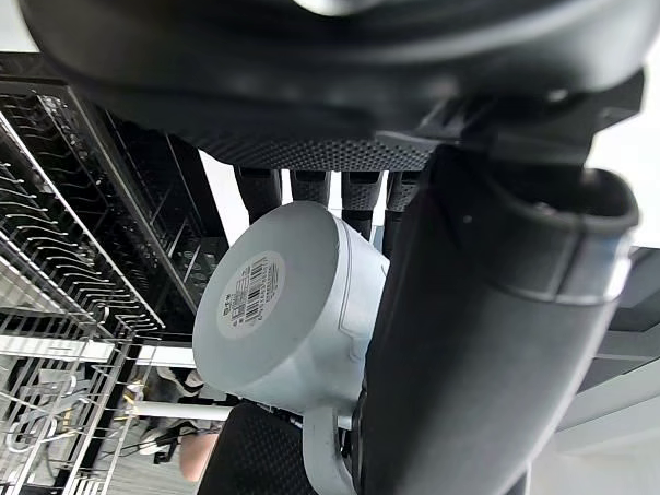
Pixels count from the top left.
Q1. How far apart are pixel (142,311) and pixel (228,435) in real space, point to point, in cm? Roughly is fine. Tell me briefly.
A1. ~57 cm

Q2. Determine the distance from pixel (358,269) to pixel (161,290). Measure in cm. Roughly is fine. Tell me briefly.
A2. About 54 cm.

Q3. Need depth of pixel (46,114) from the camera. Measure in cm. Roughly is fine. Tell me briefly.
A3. Looks like 32 cm.

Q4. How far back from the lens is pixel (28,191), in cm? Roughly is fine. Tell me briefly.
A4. The depth is 38 cm.

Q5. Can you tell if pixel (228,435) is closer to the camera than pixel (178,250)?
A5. Yes

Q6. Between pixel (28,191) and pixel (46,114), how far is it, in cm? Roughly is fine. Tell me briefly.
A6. About 12 cm, straight-line.

